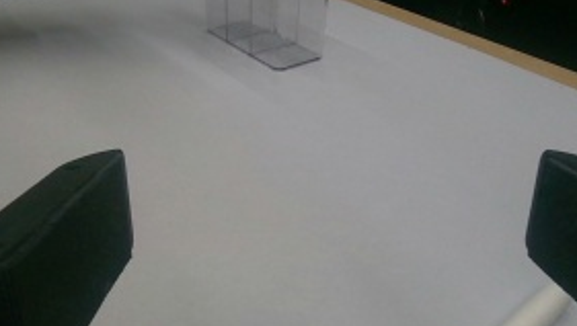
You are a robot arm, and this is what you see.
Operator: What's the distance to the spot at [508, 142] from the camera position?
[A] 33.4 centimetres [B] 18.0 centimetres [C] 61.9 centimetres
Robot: [A]
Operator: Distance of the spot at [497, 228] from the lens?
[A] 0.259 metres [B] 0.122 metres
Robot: [A]
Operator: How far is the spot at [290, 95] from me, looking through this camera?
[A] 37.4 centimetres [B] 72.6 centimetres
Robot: [A]
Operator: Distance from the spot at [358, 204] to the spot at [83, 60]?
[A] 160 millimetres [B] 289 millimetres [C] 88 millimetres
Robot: [B]
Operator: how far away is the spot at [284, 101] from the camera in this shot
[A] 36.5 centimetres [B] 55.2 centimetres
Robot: [A]
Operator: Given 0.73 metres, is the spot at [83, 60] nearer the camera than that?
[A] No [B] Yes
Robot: [B]
